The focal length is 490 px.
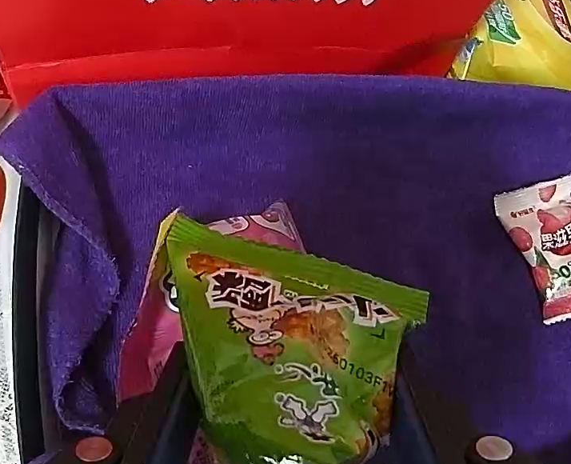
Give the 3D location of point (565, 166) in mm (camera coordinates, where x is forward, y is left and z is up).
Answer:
(259, -168, 39)

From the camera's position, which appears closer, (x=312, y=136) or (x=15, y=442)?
(x=15, y=442)

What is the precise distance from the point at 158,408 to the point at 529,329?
0.192 m

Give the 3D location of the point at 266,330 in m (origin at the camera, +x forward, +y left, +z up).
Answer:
(0.101, 0.004, -0.021)

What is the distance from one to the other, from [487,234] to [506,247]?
0.013 meters

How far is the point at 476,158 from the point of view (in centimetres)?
25.1

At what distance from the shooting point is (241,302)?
10.7 centimetres

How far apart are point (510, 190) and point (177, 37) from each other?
0.187 m

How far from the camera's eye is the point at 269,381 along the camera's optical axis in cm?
9.4

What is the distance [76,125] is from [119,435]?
15.8 cm

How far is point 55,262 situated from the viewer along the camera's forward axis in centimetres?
17.6

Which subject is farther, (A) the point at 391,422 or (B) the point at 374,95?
(B) the point at 374,95

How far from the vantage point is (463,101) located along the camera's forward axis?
23.9 centimetres

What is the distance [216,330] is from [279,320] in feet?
0.044

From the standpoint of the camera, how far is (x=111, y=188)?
0.208 m

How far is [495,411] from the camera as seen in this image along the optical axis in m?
0.194

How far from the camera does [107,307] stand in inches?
7.12

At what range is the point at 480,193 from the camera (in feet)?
0.797

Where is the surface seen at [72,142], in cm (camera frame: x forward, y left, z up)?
(19.0, 8.9, 3.7)

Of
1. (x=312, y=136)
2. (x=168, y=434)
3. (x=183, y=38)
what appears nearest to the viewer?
(x=168, y=434)

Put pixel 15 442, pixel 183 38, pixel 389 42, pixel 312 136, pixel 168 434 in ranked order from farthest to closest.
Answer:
pixel 312 136 > pixel 389 42 > pixel 183 38 > pixel 15 442 > pixel 168 434

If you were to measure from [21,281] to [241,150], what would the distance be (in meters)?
0.115
